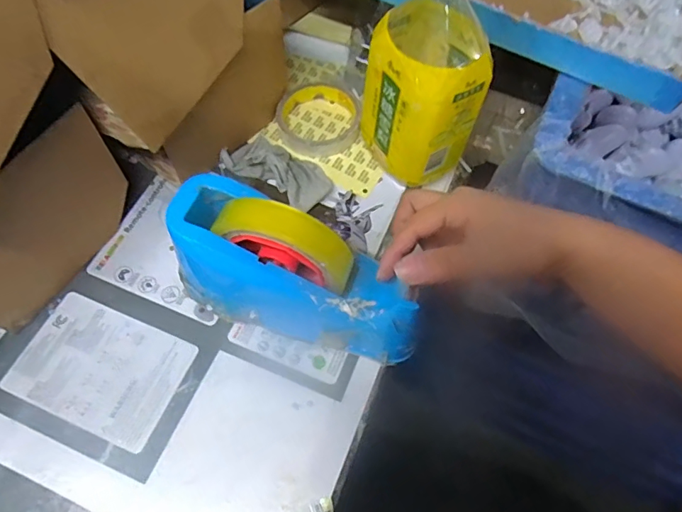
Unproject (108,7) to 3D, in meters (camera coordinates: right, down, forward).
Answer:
(-0.147, -0.157, 0.293)

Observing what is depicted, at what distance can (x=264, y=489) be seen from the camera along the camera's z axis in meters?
0.340

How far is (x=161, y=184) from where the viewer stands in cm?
46.3

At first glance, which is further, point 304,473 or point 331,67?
point 331,67

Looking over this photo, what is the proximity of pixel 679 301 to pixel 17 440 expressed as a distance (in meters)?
0.472

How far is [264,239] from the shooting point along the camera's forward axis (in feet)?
1.022

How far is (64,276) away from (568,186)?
0.434 m

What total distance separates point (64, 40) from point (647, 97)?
0.444m

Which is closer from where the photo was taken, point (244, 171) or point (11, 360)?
point (11, 360)

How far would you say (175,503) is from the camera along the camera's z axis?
0.336m

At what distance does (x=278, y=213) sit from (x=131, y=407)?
0.655 feet

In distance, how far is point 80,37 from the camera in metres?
0.286

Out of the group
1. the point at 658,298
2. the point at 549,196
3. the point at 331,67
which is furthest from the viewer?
the point at 331,67

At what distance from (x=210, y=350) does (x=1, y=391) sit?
163mm

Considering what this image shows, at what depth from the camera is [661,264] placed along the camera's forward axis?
0.937 feet

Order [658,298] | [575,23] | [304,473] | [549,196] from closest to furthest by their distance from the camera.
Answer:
[658,298]
[304,473]
[549,196]
[575,23]

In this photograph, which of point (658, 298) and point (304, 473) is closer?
point (658, 298)

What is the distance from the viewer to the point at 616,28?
0.433 meters

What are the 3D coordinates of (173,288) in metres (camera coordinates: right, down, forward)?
(-0.148, 0.029, 0.410)

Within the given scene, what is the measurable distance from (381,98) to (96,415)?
1.138 ft

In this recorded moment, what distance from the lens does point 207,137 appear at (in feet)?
1.439

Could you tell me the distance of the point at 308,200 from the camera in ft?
1.491

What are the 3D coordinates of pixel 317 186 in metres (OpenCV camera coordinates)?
(-0.023, -0.069, 0.457)
